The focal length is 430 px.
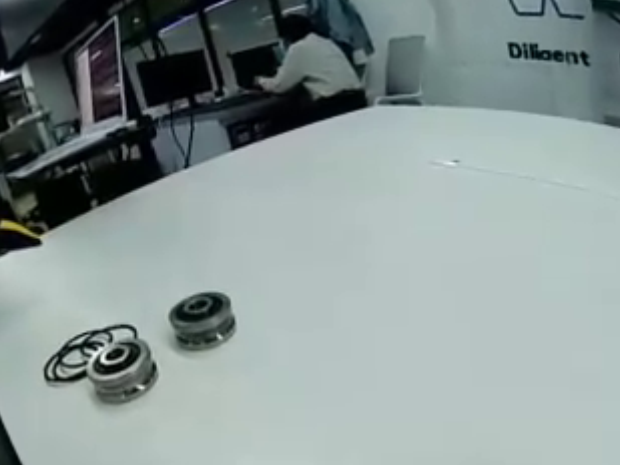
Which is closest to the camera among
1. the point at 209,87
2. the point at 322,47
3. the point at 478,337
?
the point at 478,337

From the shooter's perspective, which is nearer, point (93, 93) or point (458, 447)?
point (458, 447)

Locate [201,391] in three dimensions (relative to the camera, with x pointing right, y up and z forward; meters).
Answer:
(-0.058, -0.088, 0.216)

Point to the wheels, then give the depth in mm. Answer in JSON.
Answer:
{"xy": [123, 365], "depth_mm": 217}

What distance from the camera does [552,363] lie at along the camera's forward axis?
0.20 meters

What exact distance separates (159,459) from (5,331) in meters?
0.25

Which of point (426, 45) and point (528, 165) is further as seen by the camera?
point (426, 45)

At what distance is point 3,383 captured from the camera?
0.24 metres

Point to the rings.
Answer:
(83, 353)

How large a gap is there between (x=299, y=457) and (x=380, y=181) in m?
0.41

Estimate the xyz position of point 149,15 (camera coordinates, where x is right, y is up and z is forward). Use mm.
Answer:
(-1598, 2556, 4144)

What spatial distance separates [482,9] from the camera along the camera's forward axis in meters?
2.09

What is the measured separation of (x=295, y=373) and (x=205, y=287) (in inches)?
5.38

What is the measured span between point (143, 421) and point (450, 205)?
1.183 feet

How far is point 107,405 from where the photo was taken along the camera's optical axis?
21.0cm

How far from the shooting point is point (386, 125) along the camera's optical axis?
94.3 cm

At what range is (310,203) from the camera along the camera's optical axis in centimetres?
49.0

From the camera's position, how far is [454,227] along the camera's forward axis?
1.249 ft

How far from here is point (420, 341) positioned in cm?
23.7
